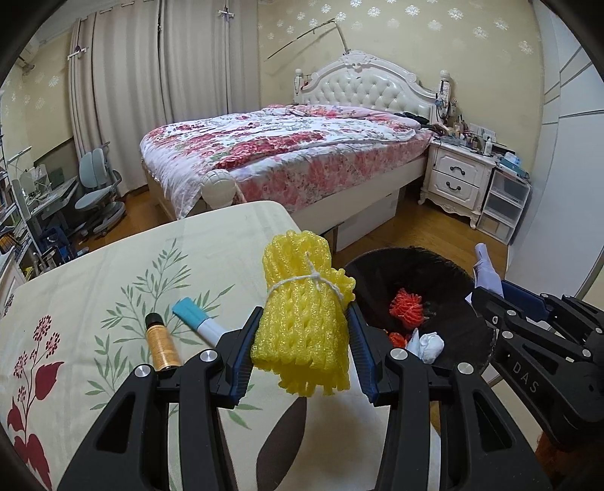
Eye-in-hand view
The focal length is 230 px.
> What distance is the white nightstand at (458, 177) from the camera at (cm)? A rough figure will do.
135
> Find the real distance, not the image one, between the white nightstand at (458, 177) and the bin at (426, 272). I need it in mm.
1452
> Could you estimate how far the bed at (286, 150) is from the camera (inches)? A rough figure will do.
28
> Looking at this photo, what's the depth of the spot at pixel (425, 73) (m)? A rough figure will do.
1.38
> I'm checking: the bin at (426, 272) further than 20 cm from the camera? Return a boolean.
true
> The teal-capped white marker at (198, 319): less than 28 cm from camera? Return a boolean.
true
